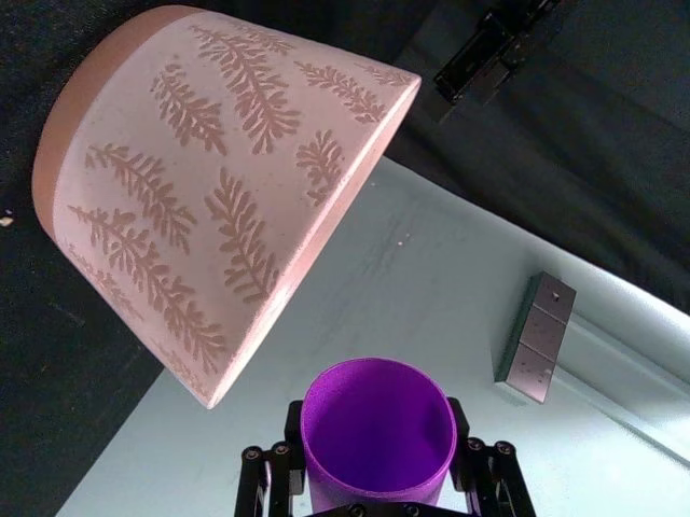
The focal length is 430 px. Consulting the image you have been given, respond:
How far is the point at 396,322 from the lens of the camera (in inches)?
32.08

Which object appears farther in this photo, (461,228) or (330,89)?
(461,228)

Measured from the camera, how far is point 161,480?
63.8 cm

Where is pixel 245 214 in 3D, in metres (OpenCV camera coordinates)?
(-0.022, -0.010, 0.094)

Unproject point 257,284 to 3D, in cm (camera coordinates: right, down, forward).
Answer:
(-1.9, 0.6, 9.3)

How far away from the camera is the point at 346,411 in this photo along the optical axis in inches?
6.56

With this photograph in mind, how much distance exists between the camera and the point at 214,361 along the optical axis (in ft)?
0.339

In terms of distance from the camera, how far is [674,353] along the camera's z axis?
914 millimetres

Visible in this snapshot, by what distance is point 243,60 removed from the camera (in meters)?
0.107

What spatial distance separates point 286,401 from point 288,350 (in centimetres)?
8.5

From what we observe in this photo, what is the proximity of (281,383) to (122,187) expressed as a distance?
0.667 metres

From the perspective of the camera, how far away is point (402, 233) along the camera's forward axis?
888 mm

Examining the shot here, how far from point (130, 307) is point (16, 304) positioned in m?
0.066

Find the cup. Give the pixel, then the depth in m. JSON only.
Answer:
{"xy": [376, 432], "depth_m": 0.168}

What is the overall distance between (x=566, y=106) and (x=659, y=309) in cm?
51.3

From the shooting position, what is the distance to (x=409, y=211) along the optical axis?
91.1 cm

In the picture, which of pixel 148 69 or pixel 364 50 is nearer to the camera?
pixel 148 69

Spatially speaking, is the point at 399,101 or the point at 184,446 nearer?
the point at 399,101
